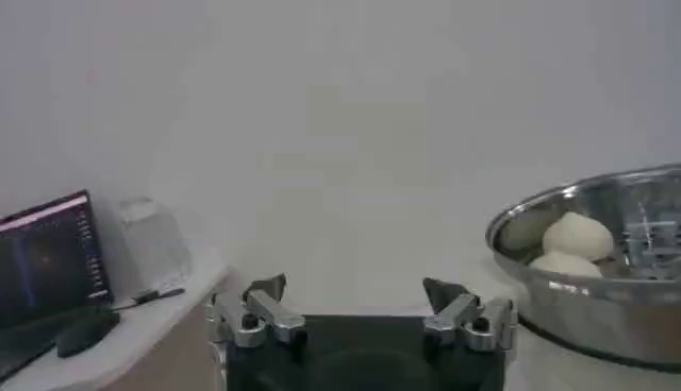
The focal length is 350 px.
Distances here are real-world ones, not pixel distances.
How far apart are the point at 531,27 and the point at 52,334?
1045 mm

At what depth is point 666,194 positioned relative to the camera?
1.401ft

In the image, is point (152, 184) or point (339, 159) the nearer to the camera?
point (339, 159)

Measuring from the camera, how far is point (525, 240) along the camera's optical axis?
47.3 centimetres

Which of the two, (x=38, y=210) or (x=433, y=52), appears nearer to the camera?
(x=433, y=52)

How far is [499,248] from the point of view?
0.43 m

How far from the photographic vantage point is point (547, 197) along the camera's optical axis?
1.575ft

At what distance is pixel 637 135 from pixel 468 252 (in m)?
0.36

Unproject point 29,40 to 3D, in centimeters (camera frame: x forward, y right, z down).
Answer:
(76.7, -67.7, -34.0)

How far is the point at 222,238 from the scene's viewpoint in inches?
30.96

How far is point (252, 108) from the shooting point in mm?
728

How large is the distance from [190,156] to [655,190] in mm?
793

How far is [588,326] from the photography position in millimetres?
277

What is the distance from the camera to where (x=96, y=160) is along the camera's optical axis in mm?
794

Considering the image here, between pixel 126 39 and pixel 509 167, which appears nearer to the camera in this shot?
pixel 509 167

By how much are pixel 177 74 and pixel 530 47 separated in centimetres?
69.1

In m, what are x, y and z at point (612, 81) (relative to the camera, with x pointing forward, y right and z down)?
(0.606, 0.477, -0.200)

